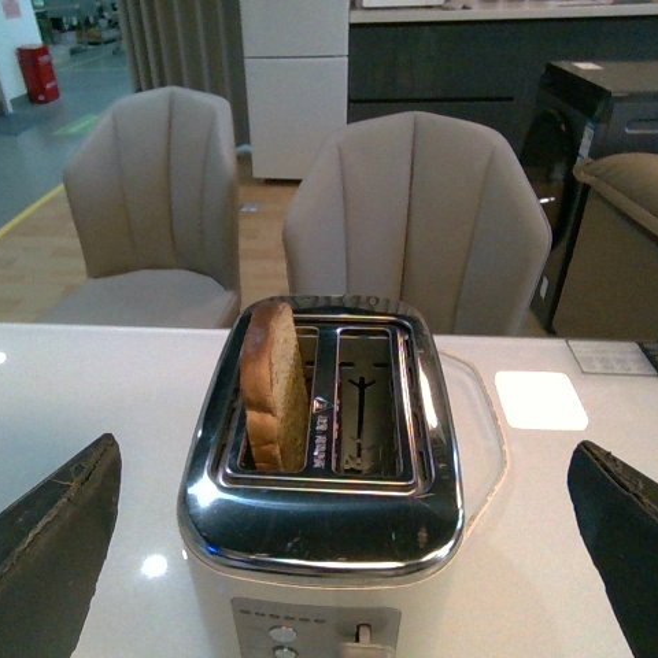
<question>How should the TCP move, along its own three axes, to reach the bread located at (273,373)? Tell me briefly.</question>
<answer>Shift 2.4 centimeters left, 11.3 centimeters down and 19.4 centimeters forward.</answer>
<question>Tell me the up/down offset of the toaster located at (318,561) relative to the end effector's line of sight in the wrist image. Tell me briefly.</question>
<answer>Estimate: 15.3 centimeters down.</answer>
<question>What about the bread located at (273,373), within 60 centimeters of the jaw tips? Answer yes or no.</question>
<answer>Yes.</answer>
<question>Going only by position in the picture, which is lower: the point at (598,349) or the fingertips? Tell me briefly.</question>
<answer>In the picture, the fingertips appear lower than the point at (598,349).</answer>
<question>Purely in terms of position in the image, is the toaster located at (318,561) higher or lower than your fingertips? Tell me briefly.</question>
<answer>The toaster located at (318,561) is lower in the image.</answer>
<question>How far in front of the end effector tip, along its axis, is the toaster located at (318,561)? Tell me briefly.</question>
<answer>The toaster located at (318,561) is 9.4 centimeters ahead.</answer>
